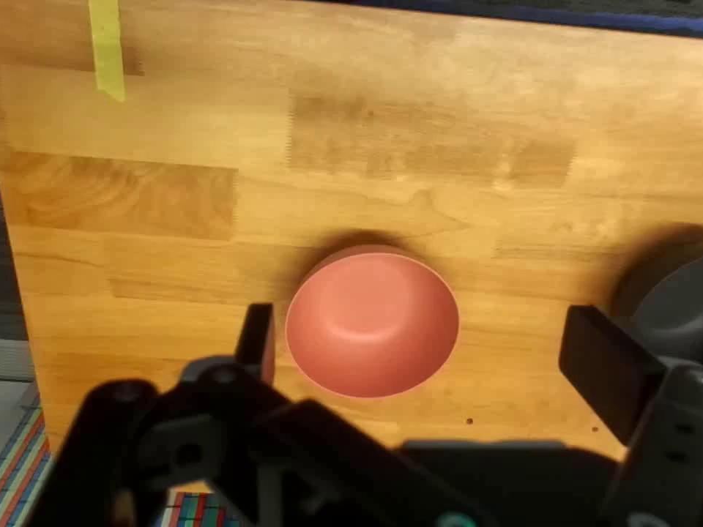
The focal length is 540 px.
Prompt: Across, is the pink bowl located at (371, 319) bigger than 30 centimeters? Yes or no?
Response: No

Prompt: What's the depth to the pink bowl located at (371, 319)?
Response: Looks like 58.9 centimeters.

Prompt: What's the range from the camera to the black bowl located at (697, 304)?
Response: Looks like 58.5 centimeters.

